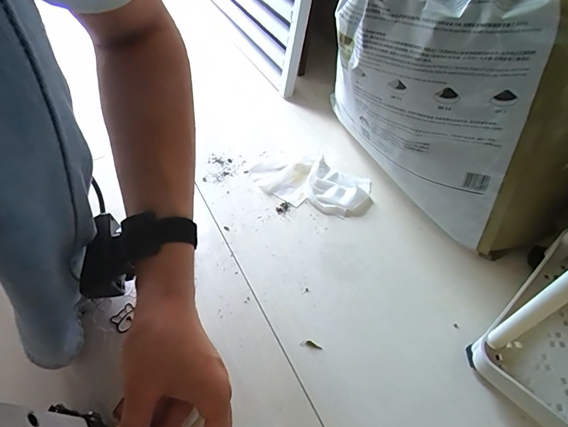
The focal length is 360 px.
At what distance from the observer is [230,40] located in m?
0.817

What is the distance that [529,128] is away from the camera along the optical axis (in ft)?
1.161

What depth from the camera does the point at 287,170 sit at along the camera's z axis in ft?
1.882

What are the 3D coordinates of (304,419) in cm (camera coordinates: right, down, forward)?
(2.1, 20.9, 36.8)

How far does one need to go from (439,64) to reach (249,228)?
0.305 meters

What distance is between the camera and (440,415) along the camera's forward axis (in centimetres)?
37.1

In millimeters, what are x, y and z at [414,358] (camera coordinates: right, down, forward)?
(145, 160, 402)

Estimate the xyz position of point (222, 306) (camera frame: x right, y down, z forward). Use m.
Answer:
(-0.075, 0.114, 0.445)

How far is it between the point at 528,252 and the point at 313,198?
11.35 inches

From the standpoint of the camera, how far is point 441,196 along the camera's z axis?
0.449 meters

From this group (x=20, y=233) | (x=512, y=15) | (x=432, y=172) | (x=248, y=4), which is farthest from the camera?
(x=248, y=4)

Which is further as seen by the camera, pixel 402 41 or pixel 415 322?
pixel 415 322

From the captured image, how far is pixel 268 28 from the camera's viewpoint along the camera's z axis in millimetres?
670

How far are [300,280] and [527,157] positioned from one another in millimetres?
283

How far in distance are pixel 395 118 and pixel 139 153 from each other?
10.97 inches

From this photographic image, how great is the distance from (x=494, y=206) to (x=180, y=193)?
344 mm

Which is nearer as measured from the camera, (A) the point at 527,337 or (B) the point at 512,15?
(B) the point at 512,15

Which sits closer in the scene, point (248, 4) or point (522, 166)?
point (522, 166)

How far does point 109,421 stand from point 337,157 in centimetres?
44.8

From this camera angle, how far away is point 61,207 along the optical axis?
22.3cm

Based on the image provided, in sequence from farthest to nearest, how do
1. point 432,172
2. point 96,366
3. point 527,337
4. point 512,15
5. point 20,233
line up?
point 432,172
point 527,337
point 96,366
point 512,15
point 20,233

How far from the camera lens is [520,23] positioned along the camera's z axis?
30.1 centimetres

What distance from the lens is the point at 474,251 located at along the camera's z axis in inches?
18.38
